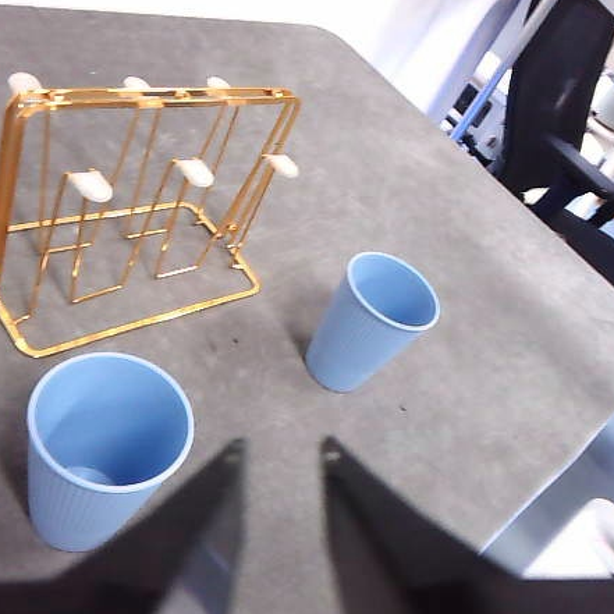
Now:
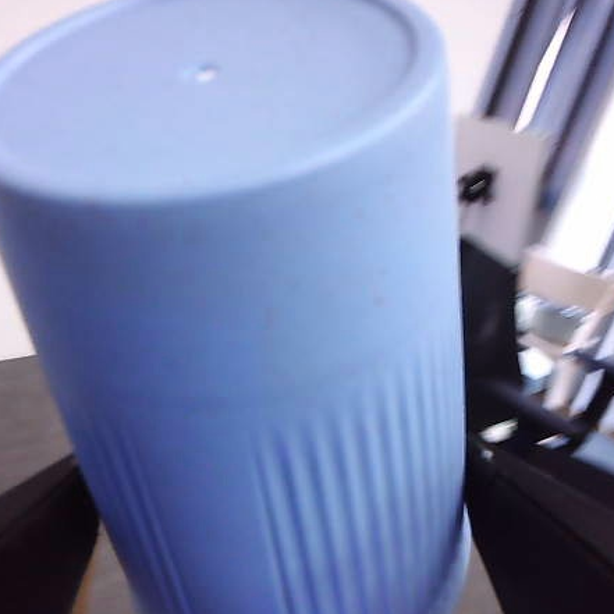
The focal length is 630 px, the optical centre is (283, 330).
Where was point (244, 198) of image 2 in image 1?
out of view
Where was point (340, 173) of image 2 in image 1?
out of view
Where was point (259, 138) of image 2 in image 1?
out of view
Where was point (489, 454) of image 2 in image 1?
on the gripper
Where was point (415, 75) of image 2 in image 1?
out of view
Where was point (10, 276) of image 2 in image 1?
out of view
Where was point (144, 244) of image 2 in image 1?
out of view
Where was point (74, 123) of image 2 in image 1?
out of view
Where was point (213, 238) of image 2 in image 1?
out of view
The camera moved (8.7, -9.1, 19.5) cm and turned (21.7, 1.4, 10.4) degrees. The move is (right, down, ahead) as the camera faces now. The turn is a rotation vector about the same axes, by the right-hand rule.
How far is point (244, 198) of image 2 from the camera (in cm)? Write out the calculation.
Same point in image 1: out of view, so can't triangulate
Depth by eye ≈ 6.1 cm
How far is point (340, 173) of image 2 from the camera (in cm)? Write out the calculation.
Same point in image 1: out of view, so can't triangulate
Depth by eye ≈ 6.3 cm
